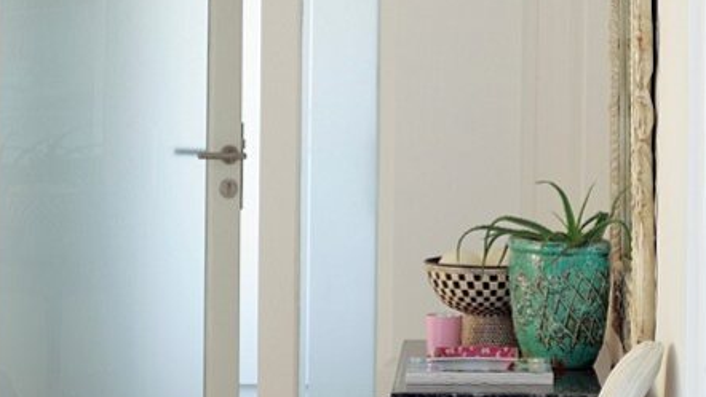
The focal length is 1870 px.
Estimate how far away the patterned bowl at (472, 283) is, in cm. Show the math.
Edge pixels: (428, 284), (510, 292)
Physical size ≈ 18.1 cm
Apparent size = √((510 − 428)² + (292 − 284)²) = 82 px
Distance = focal length × physical size / apparent size = 1870 × 18.1 / 82 = 412.8 cm
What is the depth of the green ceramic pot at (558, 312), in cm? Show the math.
Edge pixels: (558, 243), (558, 369)
Physical size ≈ 26.2 cm
Apparent size = 369 − 243 = 126 px
Distance = focal length × physical size / apparent size = 1870 × 26.2 / 126 = 388.8 cm
